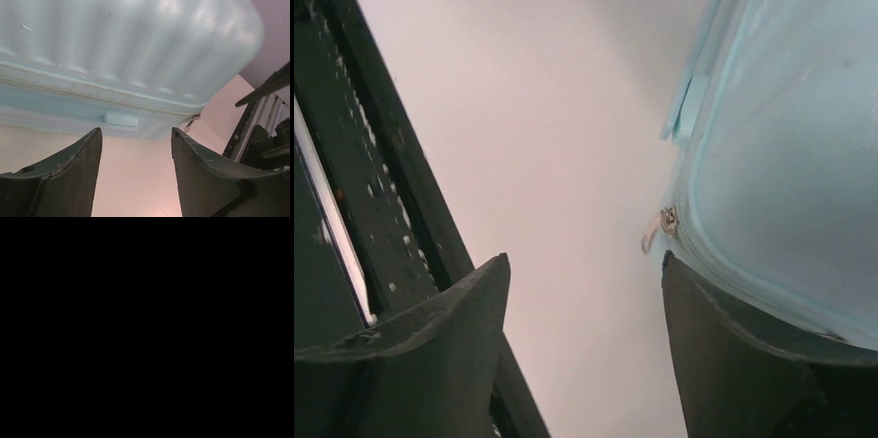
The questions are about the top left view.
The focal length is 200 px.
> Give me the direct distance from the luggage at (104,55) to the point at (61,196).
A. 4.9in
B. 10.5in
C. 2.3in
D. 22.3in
A. 4.9in
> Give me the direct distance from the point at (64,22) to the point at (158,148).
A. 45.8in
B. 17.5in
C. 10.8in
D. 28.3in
C. 10.8in
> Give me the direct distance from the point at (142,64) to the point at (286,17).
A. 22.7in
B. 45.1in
A. 22.7in
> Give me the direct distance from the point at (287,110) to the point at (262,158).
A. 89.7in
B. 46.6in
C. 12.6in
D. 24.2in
C. 12.6in
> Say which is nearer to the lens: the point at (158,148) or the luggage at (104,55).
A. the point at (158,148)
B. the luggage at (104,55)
B. the luggage at (104,55)
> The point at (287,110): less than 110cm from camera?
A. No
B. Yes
B. Yes
